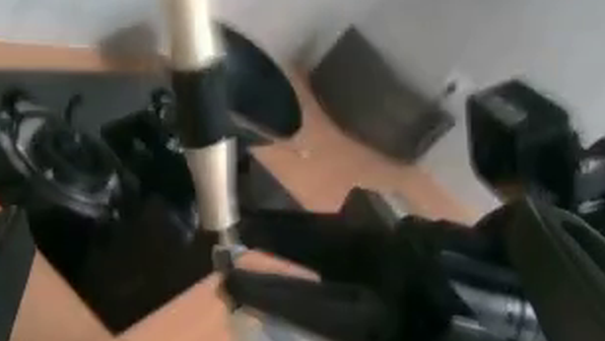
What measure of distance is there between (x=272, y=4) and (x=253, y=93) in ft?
1.232

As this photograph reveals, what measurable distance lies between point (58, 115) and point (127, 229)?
199 millimetres

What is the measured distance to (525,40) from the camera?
5.708 ft

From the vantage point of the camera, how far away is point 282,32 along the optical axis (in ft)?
5.364

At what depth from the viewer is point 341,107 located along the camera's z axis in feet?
5.734

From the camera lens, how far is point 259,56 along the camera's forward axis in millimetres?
1232

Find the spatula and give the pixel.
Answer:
[198, 107]

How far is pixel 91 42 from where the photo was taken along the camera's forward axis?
1.102m

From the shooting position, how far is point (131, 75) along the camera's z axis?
1144mm

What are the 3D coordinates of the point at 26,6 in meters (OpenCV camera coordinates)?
(-0.403, -0.240, 0.917)

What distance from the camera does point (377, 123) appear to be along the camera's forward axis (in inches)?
68.18

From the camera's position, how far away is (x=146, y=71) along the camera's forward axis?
1.193m

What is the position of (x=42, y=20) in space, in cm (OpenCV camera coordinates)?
(-40.3, -23.3, 97.4)
